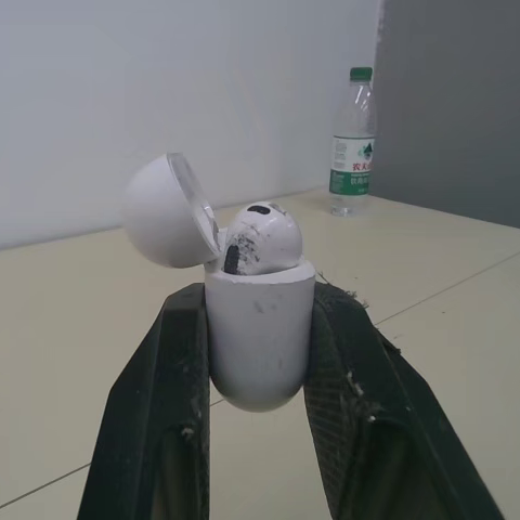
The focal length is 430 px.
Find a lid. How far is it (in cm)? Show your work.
Pixel: (168, 221)
Endpoints: (142, 168), (191, 265)
Span in the image = sqrt((191 - 142)^2 + (265 - 168)^2) = 109 px
Physical span ≈ 1.9 cm
Distance = focal length * physical span / span in the image = 430 * 1.9 / 109 = 7.5 cm
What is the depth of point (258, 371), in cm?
7.7
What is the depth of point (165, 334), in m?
0.072
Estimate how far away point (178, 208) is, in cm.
7.1
